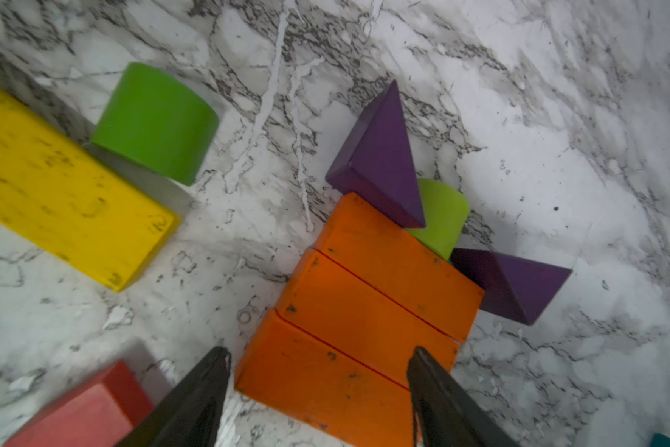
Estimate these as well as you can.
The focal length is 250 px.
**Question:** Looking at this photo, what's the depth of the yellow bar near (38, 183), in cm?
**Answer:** Judging by eye, the yellow bar near (38, 183) is 8cm from the camera.

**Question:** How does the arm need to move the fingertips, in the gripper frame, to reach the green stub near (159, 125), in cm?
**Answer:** Relative to the jaws and in their own frame, the green stub near (159, 125) is 6cm left, 8cm up and 3cm forward.

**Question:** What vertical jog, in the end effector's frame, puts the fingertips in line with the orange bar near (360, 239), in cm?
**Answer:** The up/down move of the end effector in its own frame that lines it up with the orange bar near (360, 239) is 3cm up.

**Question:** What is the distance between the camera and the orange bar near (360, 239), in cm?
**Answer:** Measured from the camera, the orange bar near (360, 239) is 11cm away.

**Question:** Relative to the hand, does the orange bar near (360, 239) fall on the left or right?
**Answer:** To bring the tool in line with the orange bar near (360, 239), nudge it right.

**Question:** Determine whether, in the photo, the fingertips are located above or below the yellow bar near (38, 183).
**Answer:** In the photo, the fingertips are below the yellow bar near (38, 183).

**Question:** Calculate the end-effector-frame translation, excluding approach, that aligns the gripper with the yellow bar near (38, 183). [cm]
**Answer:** Lining up the fingers on the yellow bar near (38, 183) means moving them 9cm left and 6cm up.

